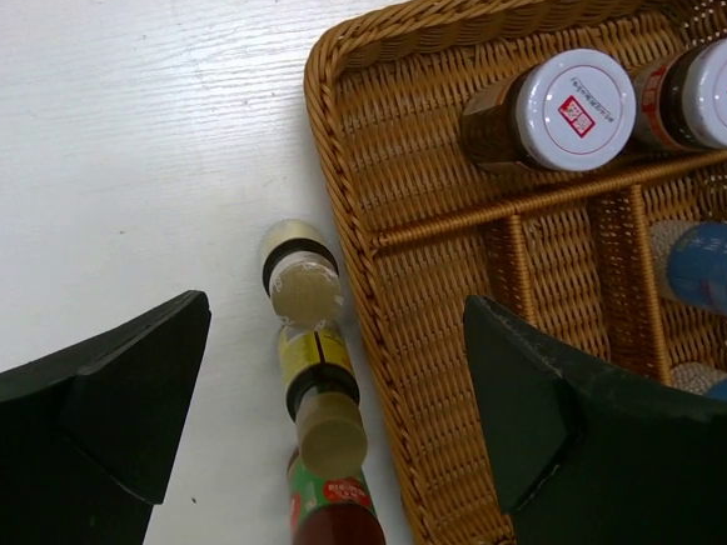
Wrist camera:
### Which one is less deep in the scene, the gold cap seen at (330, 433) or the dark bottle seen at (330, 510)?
the gold cap

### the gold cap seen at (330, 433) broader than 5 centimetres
nope

